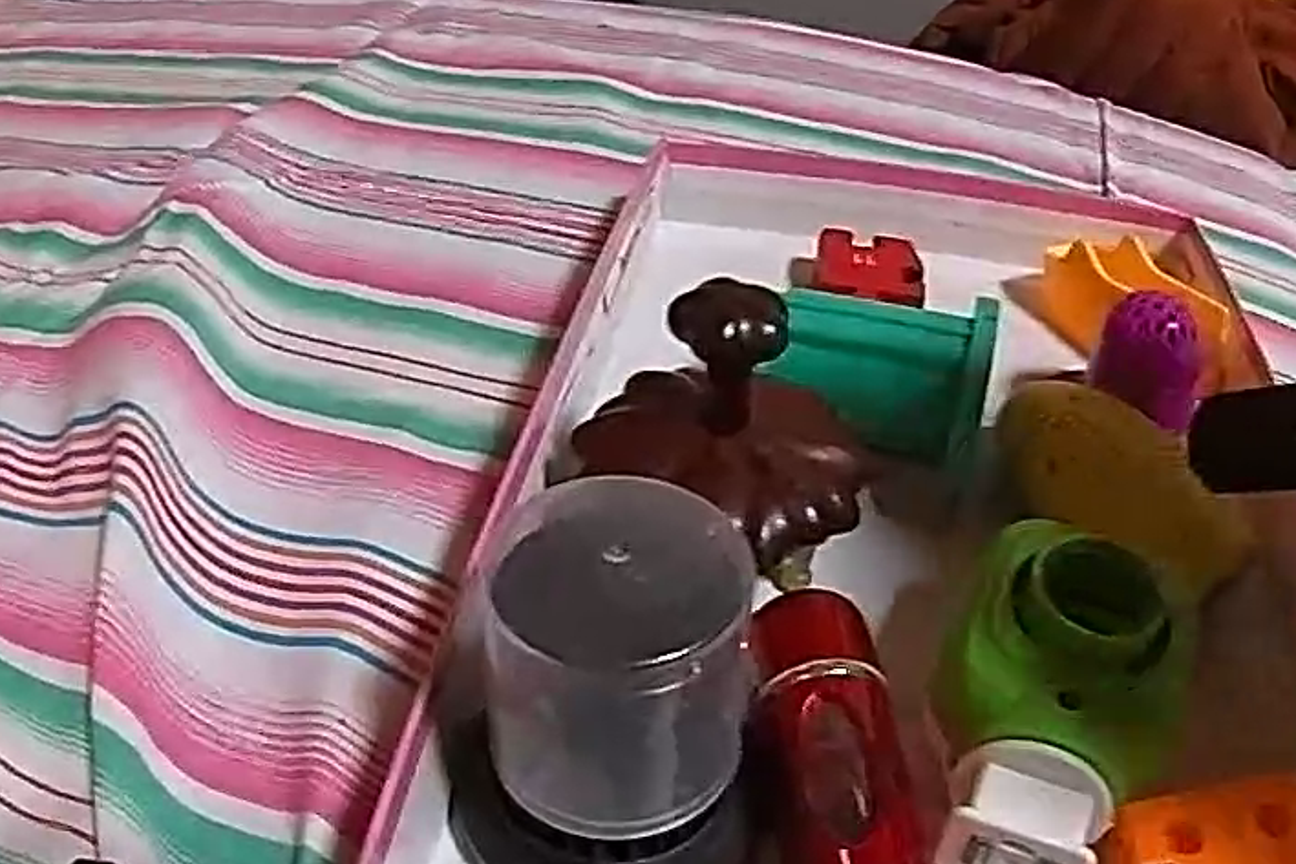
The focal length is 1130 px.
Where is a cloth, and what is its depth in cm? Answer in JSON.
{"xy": [304, 395], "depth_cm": 30.7}
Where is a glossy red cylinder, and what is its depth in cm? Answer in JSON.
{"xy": [832, 786], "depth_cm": 18.6}
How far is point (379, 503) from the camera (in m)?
0.274
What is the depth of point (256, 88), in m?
0.474
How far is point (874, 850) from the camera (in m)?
0.178
